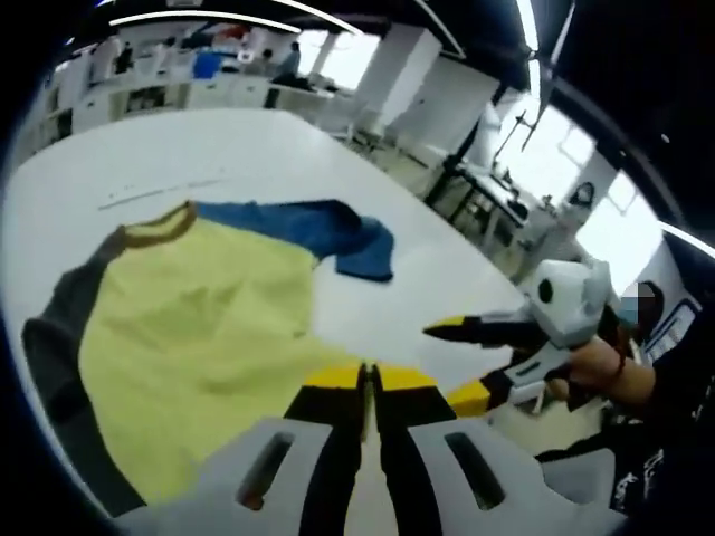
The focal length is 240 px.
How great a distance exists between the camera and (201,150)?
0.394m

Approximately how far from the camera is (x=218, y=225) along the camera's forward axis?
0.271 m

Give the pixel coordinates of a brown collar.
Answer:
(156,223)

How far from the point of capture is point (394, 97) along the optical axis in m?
3.394

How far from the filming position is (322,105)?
212.2 cm

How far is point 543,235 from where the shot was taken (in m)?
1.867

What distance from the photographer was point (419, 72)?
126.19 inches

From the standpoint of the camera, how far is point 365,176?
0.617 metres

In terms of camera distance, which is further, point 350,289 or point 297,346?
point 350,289

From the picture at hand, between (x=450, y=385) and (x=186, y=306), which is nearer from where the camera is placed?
(x=186, y=306)

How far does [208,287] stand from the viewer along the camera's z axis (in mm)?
207

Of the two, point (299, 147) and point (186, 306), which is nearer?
point (186, 306)

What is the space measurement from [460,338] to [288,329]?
18.5 cm

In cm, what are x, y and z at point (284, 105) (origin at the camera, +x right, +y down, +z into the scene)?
(-115.8, -221.0, 267.2)

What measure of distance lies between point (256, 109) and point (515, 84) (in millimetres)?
4451

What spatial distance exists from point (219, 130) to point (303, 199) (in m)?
0.407

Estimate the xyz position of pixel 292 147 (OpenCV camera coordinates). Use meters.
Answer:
(-0.202, -0.310, 0.570)

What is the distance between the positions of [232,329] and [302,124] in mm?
860
